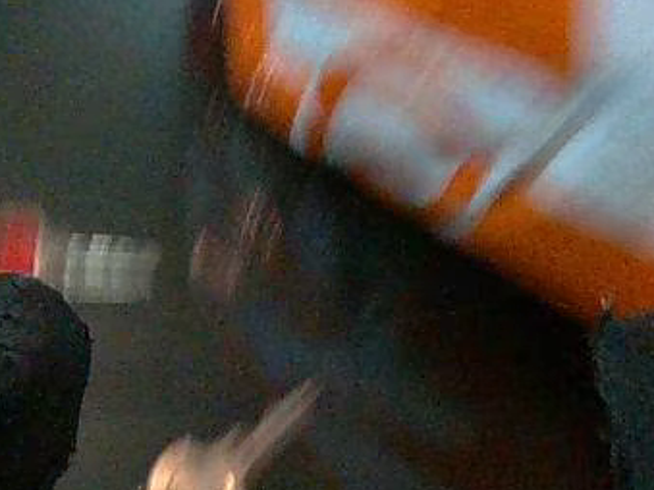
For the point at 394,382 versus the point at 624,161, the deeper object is the point at 394,382.
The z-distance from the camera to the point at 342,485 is 20.5 centimetres.
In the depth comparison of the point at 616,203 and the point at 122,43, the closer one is the point at 616,203.
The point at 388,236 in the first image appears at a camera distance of 23.8 centimetres.
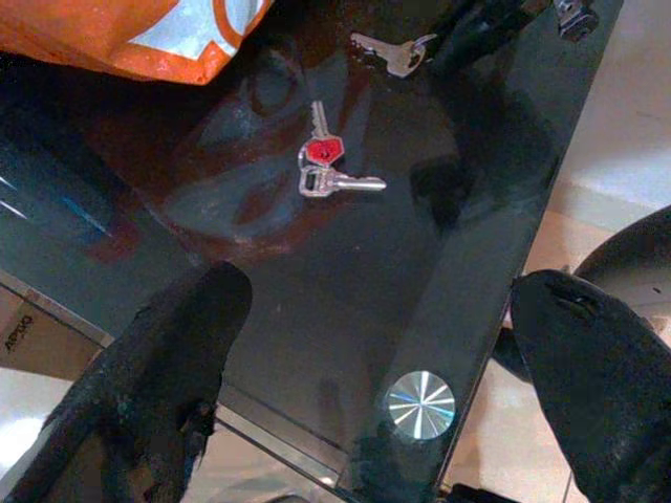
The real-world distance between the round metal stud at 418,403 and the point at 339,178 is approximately 12.1 centimetres.
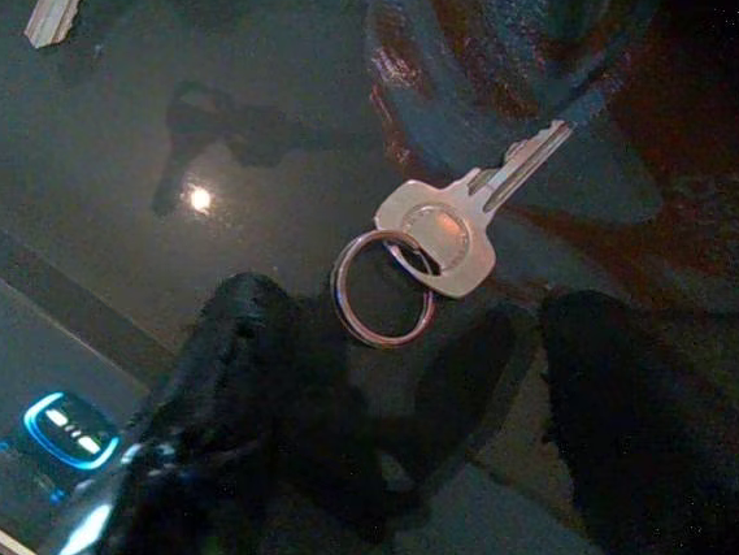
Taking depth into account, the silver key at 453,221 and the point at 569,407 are 4.5 centimetres apart.
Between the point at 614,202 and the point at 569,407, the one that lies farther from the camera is the point at 614,202.
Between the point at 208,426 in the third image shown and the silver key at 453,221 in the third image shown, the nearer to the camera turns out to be the point at 208,426 in the third image shown.
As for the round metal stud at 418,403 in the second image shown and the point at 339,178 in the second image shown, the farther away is the point at 339,178 in the second image shown.
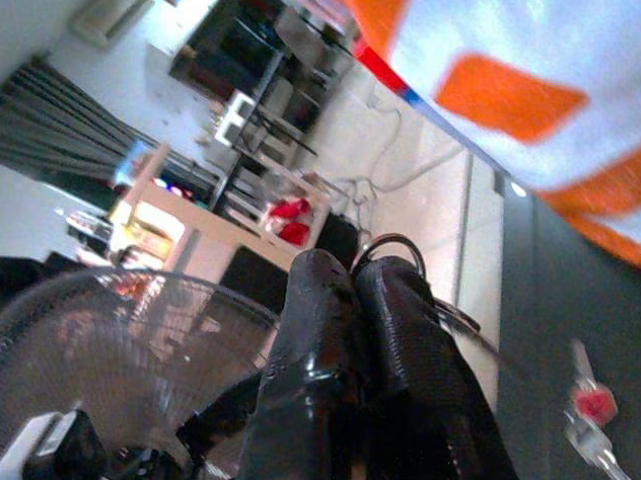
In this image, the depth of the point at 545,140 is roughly 19.3 centimetres.
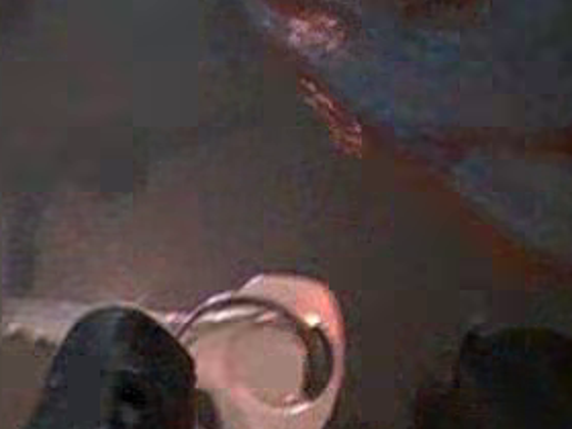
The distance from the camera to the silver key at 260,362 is 11.6 centimetres.
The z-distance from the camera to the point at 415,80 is 12.8 centimetres.
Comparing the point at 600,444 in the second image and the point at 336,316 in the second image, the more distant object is the point at 336,316 in the second image.
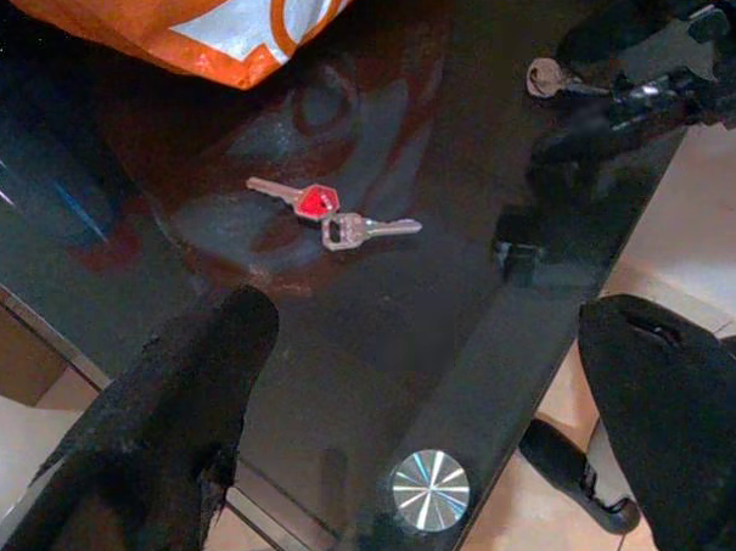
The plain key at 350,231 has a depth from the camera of 23.3 centimetres.
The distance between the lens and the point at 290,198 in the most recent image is 24.4 centimetres.
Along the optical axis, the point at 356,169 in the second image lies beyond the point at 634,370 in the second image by 17.1 centimetres.
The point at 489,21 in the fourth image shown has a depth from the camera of 15.3 centimetres.
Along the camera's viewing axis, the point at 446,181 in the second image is 23.0 centimetres out.
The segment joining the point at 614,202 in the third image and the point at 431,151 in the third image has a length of 4.6 centimetres.
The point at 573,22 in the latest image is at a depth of 29.7 centimetres.
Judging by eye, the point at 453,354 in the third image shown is 11.4 centimetres from the camera.
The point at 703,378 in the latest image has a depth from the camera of 6.6 centimetres.
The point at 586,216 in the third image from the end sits 24.1 centimetres from the camera.
